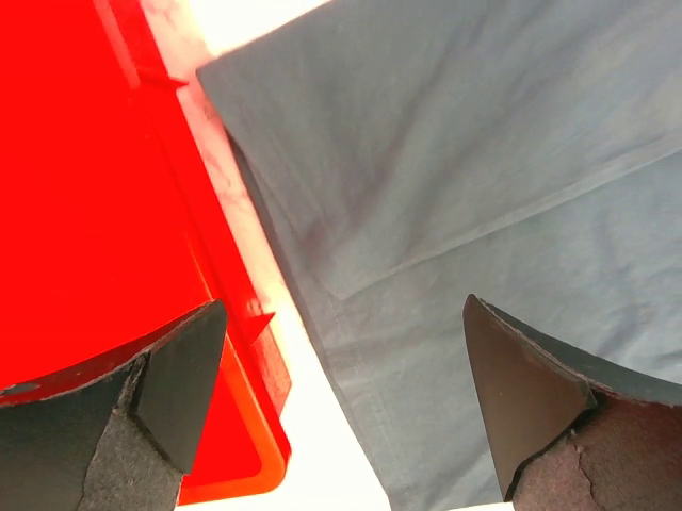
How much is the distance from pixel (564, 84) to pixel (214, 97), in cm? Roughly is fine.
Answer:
Roughly 19 centimetres
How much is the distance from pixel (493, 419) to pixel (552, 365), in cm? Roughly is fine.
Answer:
Roughly 4 centimetres
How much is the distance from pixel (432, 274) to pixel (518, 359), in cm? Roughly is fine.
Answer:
Roughly 15 centimetres
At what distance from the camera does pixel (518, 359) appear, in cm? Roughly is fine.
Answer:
Roughly 10 centimetres
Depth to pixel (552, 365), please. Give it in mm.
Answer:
Roughly 86 millimetres
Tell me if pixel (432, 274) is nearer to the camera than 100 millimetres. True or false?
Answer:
False
